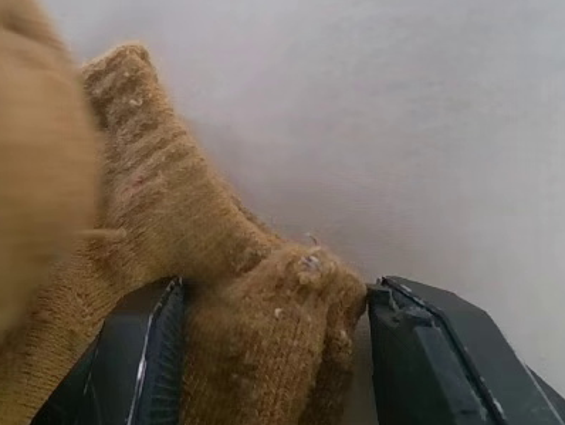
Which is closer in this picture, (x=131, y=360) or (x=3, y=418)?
(x=131, y=360)

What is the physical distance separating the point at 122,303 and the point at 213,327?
0.69 inches

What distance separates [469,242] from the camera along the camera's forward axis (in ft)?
0.36

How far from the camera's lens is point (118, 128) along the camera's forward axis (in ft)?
0.37

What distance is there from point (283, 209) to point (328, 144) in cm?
1.9

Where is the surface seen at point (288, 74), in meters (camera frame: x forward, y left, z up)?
(0.137, -0.001, 0.033)

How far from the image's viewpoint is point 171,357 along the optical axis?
3.06 inches

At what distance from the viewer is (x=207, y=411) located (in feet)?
0.28

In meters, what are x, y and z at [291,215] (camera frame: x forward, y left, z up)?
(0.118, -0.002, -0.001)

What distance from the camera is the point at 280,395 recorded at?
8.3 cm

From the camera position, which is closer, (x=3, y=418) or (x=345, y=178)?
(x=3, y=418)

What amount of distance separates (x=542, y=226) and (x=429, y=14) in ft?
0.20

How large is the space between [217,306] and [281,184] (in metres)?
0.04

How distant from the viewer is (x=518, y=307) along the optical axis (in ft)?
0.34

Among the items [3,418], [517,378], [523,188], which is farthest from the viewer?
[523,188]

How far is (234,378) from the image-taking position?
0.283 feet

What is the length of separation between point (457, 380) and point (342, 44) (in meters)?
0.10

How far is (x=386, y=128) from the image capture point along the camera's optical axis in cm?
12.6

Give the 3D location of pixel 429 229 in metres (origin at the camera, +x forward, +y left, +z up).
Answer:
(0.112, -0.028, -0.003)

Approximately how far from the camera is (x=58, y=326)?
0.10 meters

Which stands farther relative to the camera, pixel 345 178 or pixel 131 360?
pixel 345 178

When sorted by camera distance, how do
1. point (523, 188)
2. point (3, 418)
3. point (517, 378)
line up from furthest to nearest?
point (523, 188) → point (3, 418) → point (517, 378)
